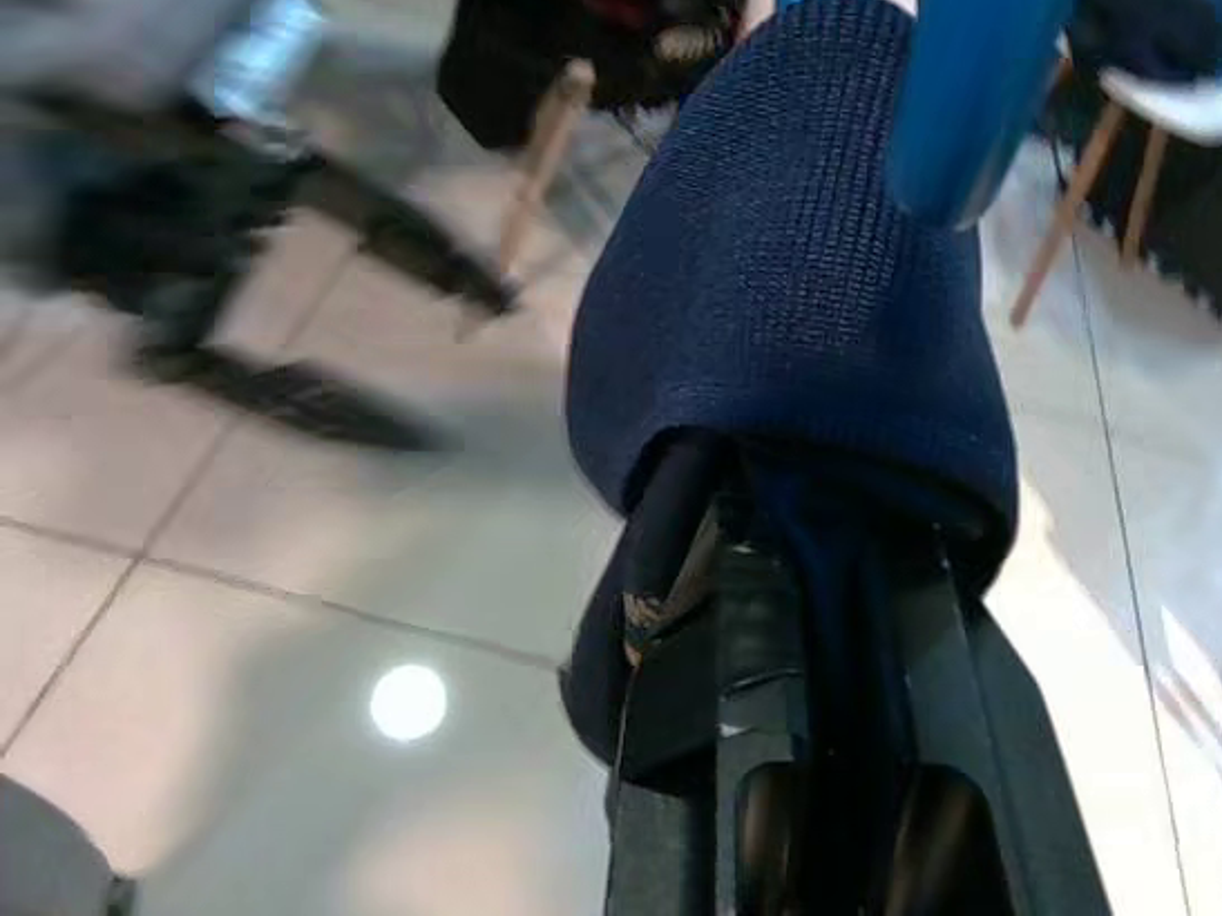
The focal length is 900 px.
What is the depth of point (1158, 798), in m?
0.913
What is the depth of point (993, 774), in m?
0.061
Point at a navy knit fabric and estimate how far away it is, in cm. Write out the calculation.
Location: (767, 302)
Edges: (792, 439), (878, 1)
Apparent span = sqrt((878 - 792)^2 + (439 - 1)^2) = 446 px
True span ≈ 4.6 cm
Distance = focal length * true span / apparent span = 900 * 4.6 / 446 = 9.3 cm
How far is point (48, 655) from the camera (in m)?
0.828
